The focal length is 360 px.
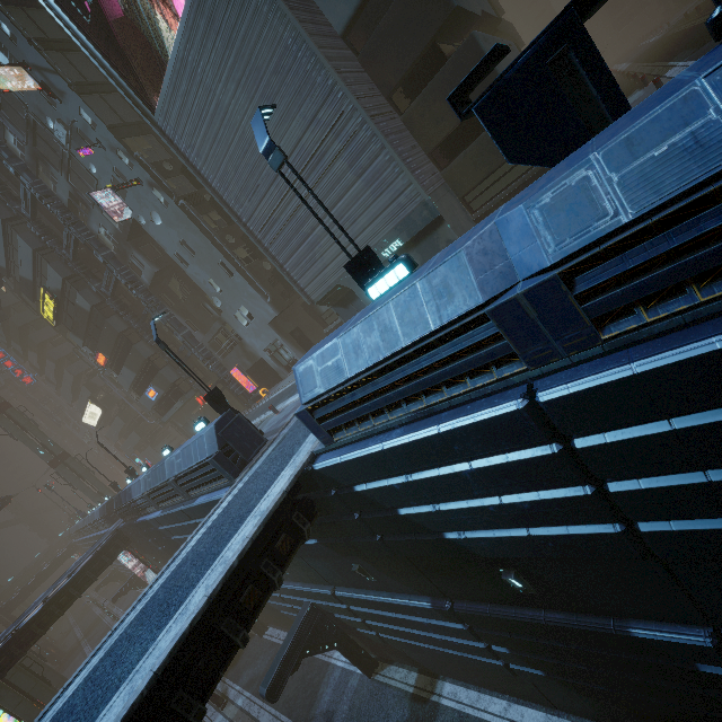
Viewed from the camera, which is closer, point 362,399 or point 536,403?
point 536,403

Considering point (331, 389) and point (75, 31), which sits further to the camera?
point (75, 31)

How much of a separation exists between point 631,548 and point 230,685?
95.3 ft

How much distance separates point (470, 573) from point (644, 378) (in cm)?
714

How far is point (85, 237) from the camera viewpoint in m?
26.9

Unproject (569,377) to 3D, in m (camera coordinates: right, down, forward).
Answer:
(2.83, 0.22, 4.91)

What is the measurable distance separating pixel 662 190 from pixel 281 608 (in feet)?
79.7

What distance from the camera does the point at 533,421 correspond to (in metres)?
5.32

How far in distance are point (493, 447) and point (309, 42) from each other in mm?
15787

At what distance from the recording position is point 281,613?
69.6 feet

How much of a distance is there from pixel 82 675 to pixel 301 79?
1993 centimetres

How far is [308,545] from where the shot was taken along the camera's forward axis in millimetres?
12570

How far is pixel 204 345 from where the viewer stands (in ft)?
104

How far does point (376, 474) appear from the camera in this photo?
8.02m

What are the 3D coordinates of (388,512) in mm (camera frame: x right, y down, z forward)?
(678, 3724, 8859)

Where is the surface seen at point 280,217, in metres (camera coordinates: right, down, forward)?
(-4.17, -7.44, 18.67)

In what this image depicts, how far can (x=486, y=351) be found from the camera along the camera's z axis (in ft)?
18.0

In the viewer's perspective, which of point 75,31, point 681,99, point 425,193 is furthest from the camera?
point 75,31

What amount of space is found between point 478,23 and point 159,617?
2767 cm

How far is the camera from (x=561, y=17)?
4.98 meters

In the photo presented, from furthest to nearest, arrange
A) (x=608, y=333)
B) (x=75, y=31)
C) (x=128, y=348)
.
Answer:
1. (x=128, y=348)
2. (x=75, y=31)
3. (x=608, y=333)

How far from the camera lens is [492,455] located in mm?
6266

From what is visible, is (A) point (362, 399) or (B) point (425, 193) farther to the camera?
(B) point (425, 193)
